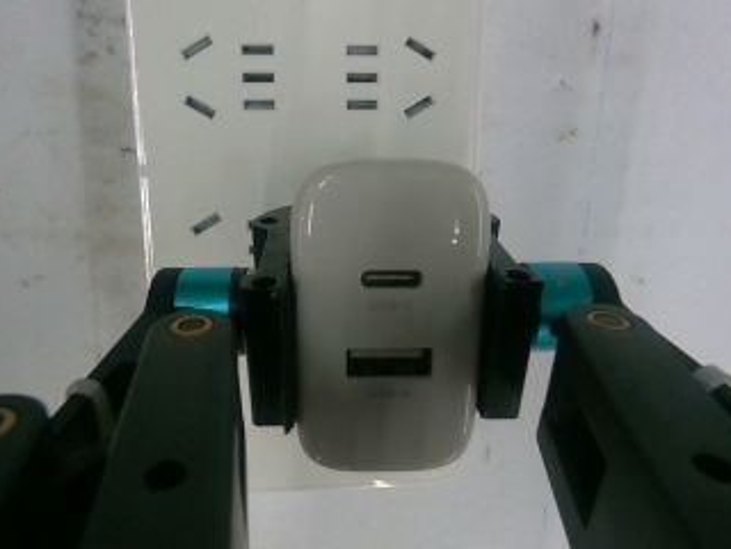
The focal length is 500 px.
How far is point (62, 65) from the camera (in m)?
0.143
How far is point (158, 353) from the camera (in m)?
0.062
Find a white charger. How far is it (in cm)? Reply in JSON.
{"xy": [389, 229], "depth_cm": 7.2}
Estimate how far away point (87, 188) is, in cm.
15.1
